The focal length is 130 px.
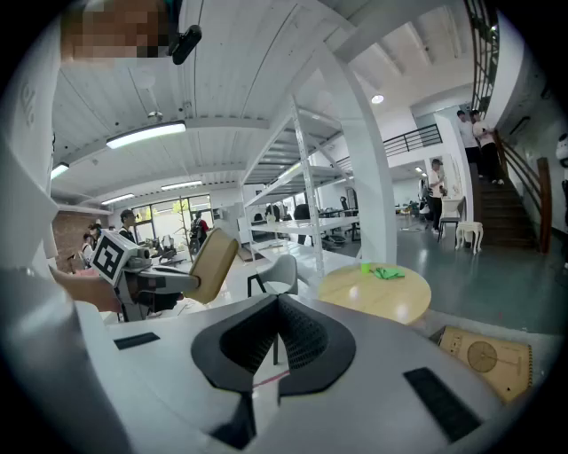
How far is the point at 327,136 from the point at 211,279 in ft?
4.972

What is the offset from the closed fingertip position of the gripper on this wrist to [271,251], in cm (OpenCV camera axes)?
(-16.2, 31.0, 191.7)

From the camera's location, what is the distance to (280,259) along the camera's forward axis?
1.272 m

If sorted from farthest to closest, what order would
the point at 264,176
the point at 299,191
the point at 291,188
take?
the point at 264,176, the point at 299,191, the point at 291,188

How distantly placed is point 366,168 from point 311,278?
0.950m

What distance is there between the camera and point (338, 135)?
1116 millimetres

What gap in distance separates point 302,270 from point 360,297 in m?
0.706

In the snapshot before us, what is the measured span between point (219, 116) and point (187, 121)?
20.16 inches

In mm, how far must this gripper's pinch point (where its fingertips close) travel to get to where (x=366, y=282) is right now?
772

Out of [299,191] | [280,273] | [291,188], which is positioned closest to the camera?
[280,273]

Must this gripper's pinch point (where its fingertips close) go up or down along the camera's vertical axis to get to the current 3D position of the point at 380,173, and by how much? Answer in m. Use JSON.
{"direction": "up", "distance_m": 0.439}

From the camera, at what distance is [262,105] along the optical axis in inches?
64.46

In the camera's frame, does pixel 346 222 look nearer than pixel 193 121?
Yes

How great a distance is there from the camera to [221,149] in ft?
8.836

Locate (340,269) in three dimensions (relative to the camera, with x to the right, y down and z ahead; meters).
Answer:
(0.413, 0.295, 0.889)

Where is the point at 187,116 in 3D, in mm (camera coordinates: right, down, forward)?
(-1437, -1694, 1436)

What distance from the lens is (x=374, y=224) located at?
2.935 ft

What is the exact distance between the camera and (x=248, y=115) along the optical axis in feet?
5.990

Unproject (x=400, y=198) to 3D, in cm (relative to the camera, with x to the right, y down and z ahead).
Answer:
(456.3, -113.8, 412.6)

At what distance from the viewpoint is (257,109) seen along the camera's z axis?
5.636ft

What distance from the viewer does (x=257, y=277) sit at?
50.10 inches

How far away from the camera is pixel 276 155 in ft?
4.785

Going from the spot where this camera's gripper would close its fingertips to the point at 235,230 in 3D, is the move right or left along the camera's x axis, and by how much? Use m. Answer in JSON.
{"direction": "left", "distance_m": 1.773}

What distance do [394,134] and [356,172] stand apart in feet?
18.377

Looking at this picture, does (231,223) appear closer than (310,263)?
No

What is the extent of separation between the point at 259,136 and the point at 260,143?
161 mm

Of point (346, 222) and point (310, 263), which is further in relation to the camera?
point (310, 263)
